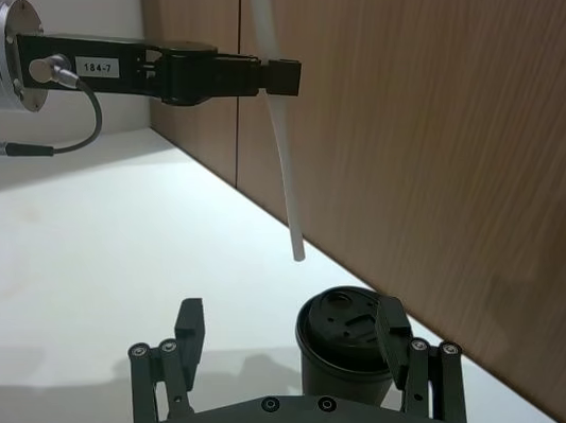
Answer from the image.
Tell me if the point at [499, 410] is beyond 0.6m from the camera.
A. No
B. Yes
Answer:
A
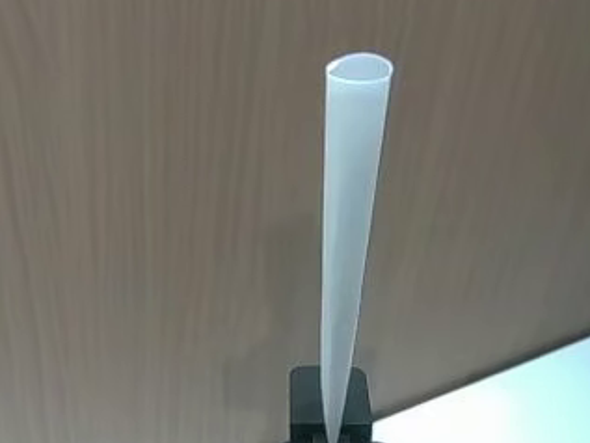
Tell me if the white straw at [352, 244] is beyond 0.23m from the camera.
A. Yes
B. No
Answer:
B
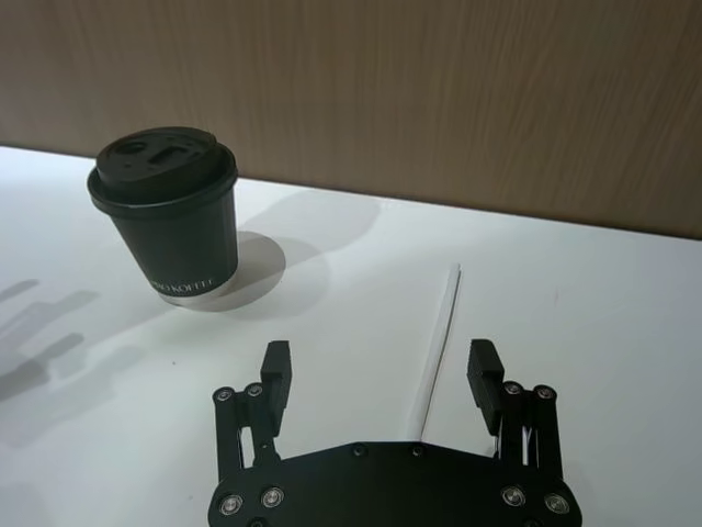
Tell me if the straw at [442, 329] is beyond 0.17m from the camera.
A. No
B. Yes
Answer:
B
